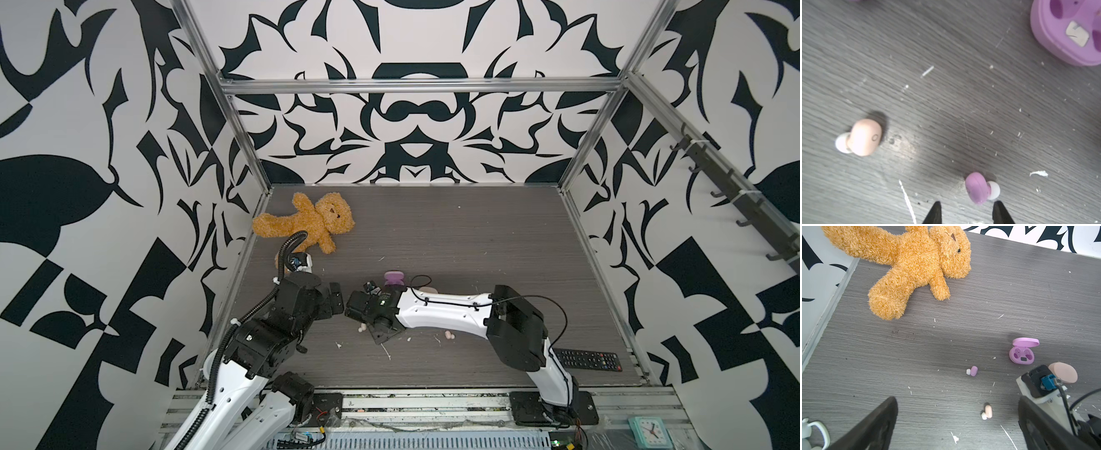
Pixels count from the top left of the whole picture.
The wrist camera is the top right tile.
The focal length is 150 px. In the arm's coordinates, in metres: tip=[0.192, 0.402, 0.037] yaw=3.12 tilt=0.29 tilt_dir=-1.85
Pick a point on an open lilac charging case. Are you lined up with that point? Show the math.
Open lilac charging case: at (1077, 26)
Going straight down, the gripper lands at: (965, 191)
Error right in the image ≈ 0.065 m
Error up in the image ≈ 0.100 m
Image right, in the arm's axes = (cos(yaw), sin(yaw)) = (cos(3.12), sin(3.12)) = (-1.000, 0.022)
Image up, in the arm's axes = (-sin(yaw), cos(yaw)) = (-0.022, -1.000)
Move = error right × image right + error up × image up = 0.065 × (-1.000, 0.022) + 0.100 × (-0.022, -1.000) = (-0.067, -0.099) m
New position = tip + move = (0.192, 0.402) + (-0.067, -0.099) = (0.125, 0.303) m
Length of the move = √((-0.067)² + (-0.099)²) = 0.120 m
Lined up (within 0.02 m)? 0.120 ≥ 0.02, so no
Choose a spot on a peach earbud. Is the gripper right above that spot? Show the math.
Peach earbud: at (864, 137)
Going straight down, the gripper lands at: (965, 191)
Error right in the image ≈ -0.060 m
Error up in the image ≈ 0.042 m
Image right, in the arm's axes = (cos(yaw), sin(yaw)) = (cos(3.12), sin(3.12)) = (-1.000, 0.022)
Image up, in the arm's axes = (-sin(yaw), cos(yaw)) = (-0.022, -1.000)
Move = error right × image right + error up × image up = -0.060 × (-1.000, 0.022) + 0.042 × (-0.022, -1.000) = (0.059, -0.043) m
New position = tip + move = (0.192, 0.402) + (0.059, -0.043) = (0.251, 0.359) m
Length of the move = √(0.059² + (-0.043)²) = 0.073 m
Lined up (within 0.02 m)? 0.073 ≥ 0.02, so no
